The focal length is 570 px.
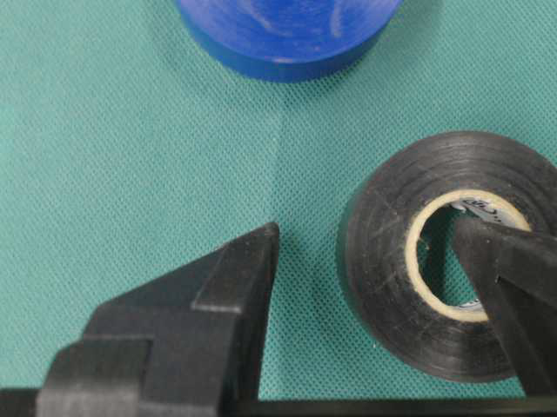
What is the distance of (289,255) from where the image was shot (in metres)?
0.17

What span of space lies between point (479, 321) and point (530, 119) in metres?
0.07

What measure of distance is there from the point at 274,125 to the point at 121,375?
0.12 m

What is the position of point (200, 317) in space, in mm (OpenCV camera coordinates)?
(-11, 15, 86)

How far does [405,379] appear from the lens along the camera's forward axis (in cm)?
17.0

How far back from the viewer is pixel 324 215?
0.17m

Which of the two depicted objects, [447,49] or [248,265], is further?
[447,49]

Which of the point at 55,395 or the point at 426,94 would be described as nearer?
the point at 55,395

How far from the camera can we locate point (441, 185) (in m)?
0.15

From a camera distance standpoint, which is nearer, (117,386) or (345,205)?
(117,386)

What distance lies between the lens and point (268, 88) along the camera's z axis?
0.17 meters

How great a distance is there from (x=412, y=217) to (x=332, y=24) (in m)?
0.06

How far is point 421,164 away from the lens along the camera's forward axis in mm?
156

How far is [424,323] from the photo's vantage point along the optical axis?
0.15m

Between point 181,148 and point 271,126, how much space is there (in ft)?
0.09

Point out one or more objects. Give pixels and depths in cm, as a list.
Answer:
- black roll [392,261]: 15.4 cm

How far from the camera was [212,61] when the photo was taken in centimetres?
17.5

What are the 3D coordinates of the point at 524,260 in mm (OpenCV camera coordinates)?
(56, 10, 126)
